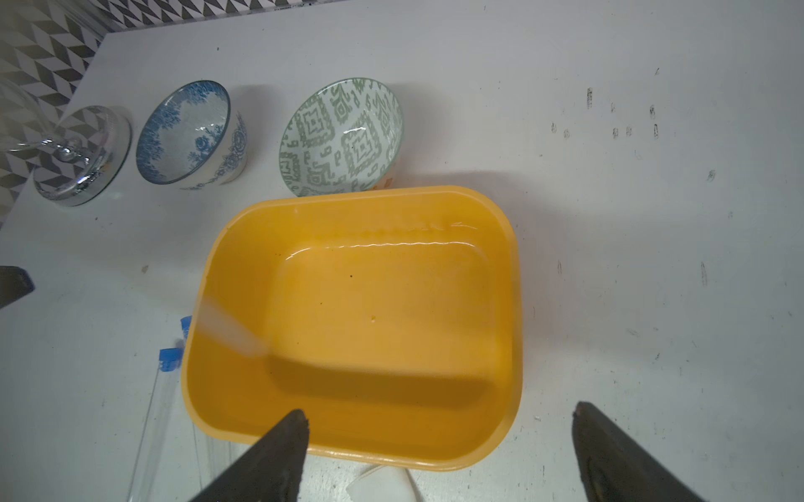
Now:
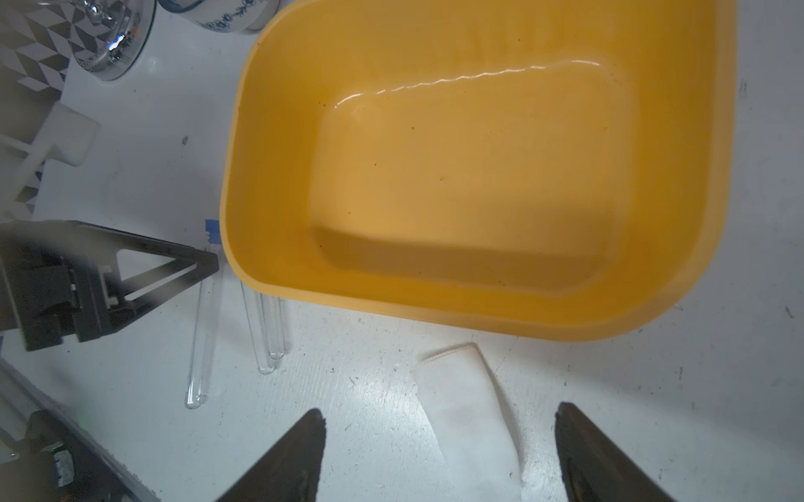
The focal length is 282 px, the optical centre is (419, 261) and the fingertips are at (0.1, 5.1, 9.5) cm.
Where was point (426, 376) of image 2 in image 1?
[361, 490]
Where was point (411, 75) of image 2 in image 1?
[350, 239]
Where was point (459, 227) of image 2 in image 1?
[386, 357]
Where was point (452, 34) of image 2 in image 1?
[375, 225]
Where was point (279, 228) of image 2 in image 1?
[234, 365]
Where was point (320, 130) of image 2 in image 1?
[276, 274]
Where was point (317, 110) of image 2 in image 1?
[274, 259]
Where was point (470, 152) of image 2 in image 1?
[394, 298]
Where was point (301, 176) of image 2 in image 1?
[257, 314]
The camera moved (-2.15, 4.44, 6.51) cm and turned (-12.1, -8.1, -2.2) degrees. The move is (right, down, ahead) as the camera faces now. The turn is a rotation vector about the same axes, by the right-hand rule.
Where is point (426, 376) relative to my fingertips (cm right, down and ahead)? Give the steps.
Match in image 1: (361, 490)
Lens distortion: small, but non-square pixels can throw off triangulation
Estimated depth ≈ 18.3 cm
Right of the camera ≈ 0.4 cm
Down from the camera ≈ 7.0 cm
From the fingertips = (right, down, depth) - fingertips = (0.4, 7.0, 18.3) - (0.1, 5.1, 9.5) = (0.3, 1.9, 8.8) cm
Between the fingers? no
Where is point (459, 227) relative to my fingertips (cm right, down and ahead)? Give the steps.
Match in image 1: (386, 357)
Lens distortion: small, but non-square pixels can throw off triangulation
Estimated depth ≈ 18.3 cm
Right of the camera = (x - centre x) × depth / focal length = (459 - 419) × 18.3 / 282 = 2.6 cm
Down from the camera = (y - centre y) × depth / focal length = (227 - 261) × 18.3 / 282 = -2.2 cm
From the fingertips = (right, down, depth) - fingertips = (2.6, -2.2, 18.3) - (0.1, 5.1, 9.5) = (2.5, -7.3, 8.8) cm
Between the fingers? no
